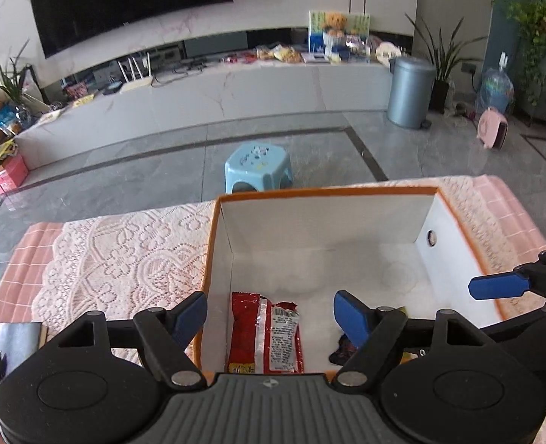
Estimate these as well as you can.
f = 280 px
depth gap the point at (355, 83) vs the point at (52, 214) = 0.31 meters
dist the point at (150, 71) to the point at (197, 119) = 0.43 meters
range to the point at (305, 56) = 1.42 meters
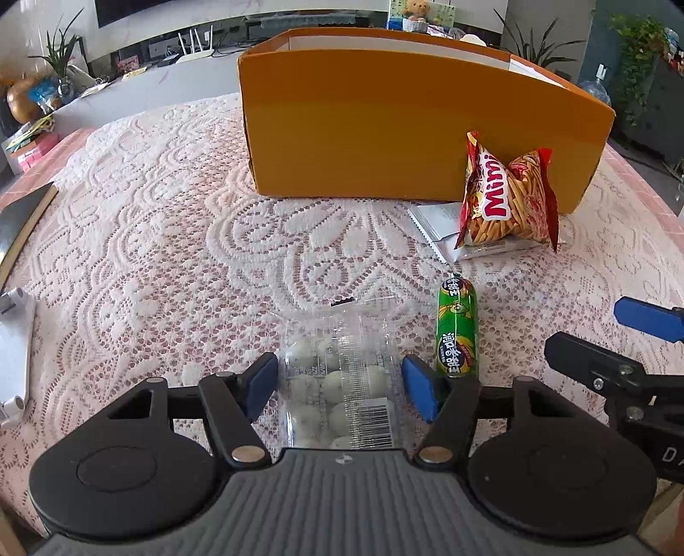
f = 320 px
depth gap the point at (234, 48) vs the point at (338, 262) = 1.01 meters
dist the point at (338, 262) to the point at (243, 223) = 0.08 meters
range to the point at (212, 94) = 1.31 meters
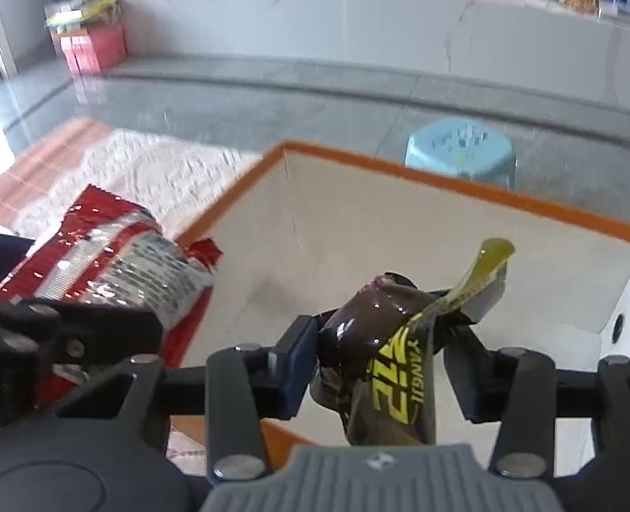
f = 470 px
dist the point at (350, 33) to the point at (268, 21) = 0.33 meters
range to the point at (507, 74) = 1.41 meters
